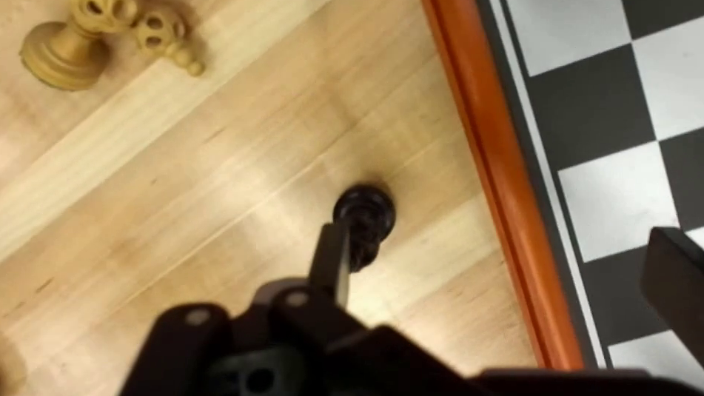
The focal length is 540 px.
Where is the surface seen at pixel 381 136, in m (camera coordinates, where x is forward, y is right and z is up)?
(0.239, 0.013, 0.027)

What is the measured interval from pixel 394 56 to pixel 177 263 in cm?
14.3

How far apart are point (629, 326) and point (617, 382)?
5.85 inches

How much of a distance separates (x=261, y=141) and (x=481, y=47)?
105 mm

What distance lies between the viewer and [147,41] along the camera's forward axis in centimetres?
22.6

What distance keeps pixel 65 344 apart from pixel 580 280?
252mm

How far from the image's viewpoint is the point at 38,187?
27.4 centimetres

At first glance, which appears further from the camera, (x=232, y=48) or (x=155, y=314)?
(x=155, y=314)

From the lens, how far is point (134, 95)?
255 mm

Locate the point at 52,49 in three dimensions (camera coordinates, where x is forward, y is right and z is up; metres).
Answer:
(0.228, -0.120, 0.060)

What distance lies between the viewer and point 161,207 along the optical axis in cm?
26.5

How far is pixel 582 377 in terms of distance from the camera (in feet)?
0.301

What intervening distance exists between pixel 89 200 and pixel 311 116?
116 mm

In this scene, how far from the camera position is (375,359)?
3.50 inches

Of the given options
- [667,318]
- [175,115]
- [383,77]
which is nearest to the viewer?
[667,318]

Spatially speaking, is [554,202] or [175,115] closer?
[554,202]

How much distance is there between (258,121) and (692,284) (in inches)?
7.16

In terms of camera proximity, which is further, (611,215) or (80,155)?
(80,155)

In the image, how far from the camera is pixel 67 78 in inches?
9.12

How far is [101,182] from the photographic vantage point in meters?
0.267

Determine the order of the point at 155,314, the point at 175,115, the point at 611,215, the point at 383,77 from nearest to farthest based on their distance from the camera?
the point at 611,215
the point at 383,77
the point at 175,115
the point at 155,314

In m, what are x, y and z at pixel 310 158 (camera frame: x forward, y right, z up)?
(0.247, -0.018, 0.018)

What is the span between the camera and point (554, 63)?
202mm
